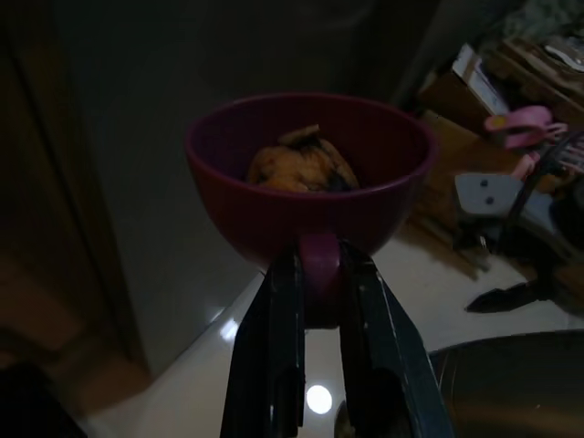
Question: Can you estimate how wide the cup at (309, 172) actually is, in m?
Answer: About 0.079 m.

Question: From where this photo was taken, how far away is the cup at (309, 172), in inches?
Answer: It's about 5.3 in away.

